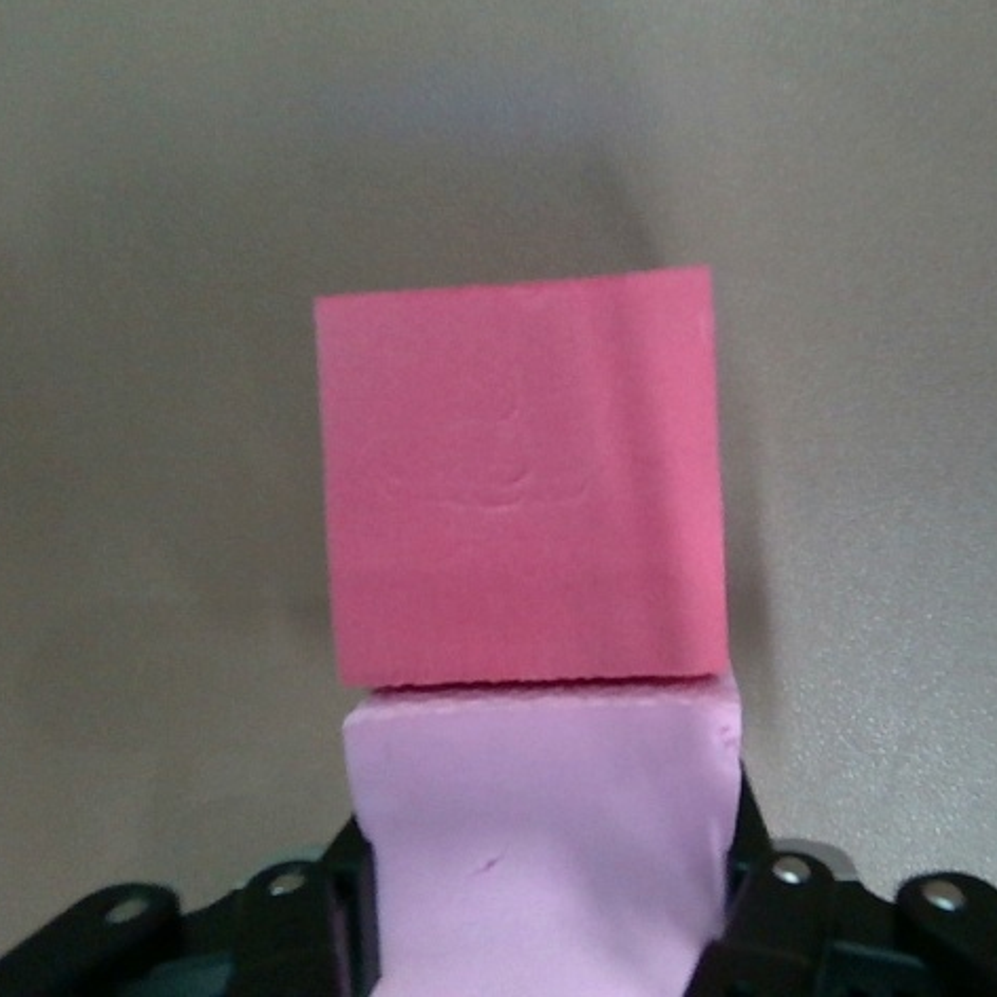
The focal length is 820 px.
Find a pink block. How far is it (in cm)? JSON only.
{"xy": [543, 807], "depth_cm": 12.7}
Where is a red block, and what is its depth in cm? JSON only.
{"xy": [520, 501], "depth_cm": 12.7}
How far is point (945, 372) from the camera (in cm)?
17.4
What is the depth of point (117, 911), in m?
0.10
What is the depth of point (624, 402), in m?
0.12
